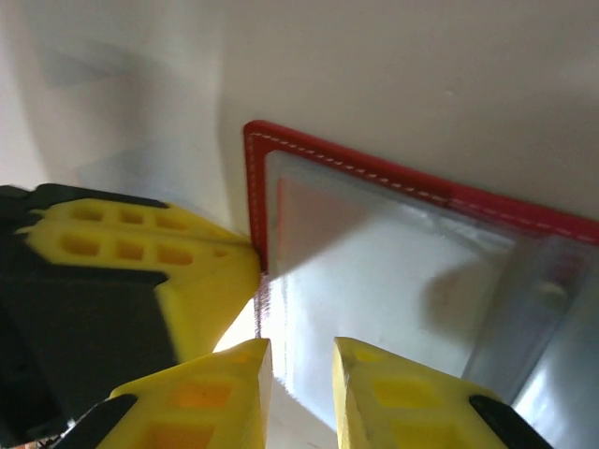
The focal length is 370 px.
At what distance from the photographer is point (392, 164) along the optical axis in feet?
0.257

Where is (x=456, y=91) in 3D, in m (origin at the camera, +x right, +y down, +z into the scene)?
(0.028, -0.024, 0.065)

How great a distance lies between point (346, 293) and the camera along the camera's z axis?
10.2 centimetres

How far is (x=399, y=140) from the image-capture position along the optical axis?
0.076 m

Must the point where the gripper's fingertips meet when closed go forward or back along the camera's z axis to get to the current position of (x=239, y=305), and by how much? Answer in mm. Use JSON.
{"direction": "forward", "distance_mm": 24}

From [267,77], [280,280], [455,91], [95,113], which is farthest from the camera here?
[95,113]

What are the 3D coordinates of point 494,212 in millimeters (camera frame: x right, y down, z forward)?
(36, -2, 67)

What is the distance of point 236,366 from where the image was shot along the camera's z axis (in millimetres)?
75

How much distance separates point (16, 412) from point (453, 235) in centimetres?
12.3

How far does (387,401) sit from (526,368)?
0.030 meters

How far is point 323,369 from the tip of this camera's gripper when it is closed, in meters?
0.039

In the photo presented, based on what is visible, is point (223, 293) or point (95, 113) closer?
point (223, 293)

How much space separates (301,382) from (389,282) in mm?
74

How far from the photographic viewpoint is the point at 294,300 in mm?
121

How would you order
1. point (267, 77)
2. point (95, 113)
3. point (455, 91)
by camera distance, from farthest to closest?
point (95, 113), point (267, 77), point (455, 91)

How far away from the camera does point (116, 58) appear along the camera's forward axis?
0.133m

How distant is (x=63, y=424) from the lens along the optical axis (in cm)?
10.6

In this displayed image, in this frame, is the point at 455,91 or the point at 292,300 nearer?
the point at 455,91

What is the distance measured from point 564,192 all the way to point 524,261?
14 millimetres

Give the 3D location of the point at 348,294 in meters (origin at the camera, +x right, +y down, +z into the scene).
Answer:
(0.014, 0.019, 0.102)

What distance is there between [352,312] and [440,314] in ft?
0.088

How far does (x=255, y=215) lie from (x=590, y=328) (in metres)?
0.085

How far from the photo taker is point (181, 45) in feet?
0.351

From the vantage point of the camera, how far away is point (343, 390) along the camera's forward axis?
7.5 cm

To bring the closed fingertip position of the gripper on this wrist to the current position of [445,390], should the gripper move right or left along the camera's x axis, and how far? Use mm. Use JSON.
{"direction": "right", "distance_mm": 25}

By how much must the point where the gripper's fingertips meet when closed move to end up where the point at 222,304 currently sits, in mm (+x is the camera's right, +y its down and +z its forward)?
(-24, -10, 15)

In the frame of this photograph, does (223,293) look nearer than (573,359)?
No
